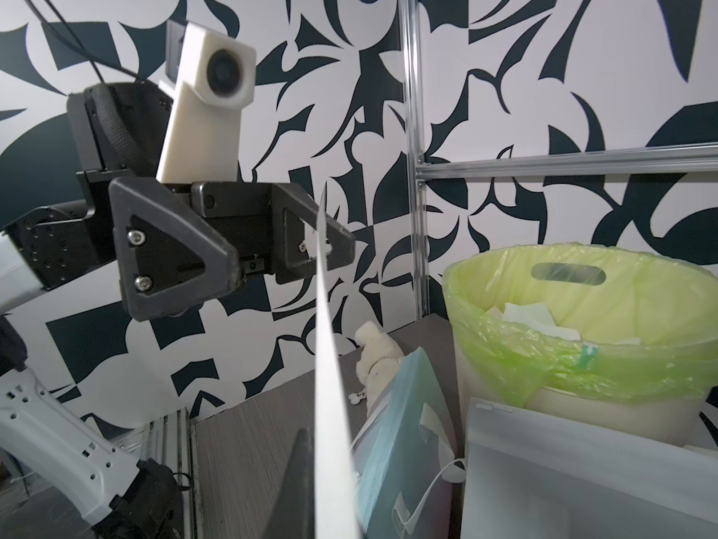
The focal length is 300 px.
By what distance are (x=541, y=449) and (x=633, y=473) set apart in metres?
0.05

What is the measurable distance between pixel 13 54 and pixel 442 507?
0.85m

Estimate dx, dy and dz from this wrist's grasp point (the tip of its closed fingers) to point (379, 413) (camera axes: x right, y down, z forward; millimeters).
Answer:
(31, 100, 249)

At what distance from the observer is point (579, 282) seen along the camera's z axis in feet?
1.63

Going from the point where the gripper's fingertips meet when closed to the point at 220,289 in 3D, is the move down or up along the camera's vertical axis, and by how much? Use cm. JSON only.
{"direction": "up", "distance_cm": 4.3}

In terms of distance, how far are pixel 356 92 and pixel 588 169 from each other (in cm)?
48.7

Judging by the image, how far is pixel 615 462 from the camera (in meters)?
0.24

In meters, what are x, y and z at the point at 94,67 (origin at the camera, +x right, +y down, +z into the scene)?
(-0.439, -0.313, 0.453)

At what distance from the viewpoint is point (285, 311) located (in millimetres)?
762

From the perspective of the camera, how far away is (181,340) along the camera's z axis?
64.4 centimetres

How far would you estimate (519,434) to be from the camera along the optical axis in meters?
0.27

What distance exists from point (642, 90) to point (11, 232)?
2.456 ft

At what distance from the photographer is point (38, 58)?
43.0cm

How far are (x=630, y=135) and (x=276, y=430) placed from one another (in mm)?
762

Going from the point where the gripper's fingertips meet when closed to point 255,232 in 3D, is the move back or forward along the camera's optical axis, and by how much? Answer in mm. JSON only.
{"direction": "forward", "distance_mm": 110}

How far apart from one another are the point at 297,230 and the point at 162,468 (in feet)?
1.38

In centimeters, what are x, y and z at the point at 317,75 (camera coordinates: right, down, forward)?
(-9.6, -40.4, 67.2)

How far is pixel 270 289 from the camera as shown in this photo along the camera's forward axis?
2.384ft

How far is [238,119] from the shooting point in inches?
7.15

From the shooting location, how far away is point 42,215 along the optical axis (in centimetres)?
20.6

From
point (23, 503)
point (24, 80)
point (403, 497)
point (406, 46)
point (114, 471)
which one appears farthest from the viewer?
point (406, 46)

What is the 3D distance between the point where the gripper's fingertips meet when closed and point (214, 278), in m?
0.08

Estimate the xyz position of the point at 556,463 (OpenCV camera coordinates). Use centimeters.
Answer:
(15.0, 13.9, 25.1)

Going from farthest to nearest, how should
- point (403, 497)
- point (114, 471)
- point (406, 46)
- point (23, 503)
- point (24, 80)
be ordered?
point (406, 46) > point (23, 503) > point (24, 80) > point (114, 471) > point (403, 497)

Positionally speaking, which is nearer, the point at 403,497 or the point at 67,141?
the point at 403,497

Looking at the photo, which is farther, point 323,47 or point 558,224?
point 323,47

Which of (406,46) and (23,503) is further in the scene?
(406,46)
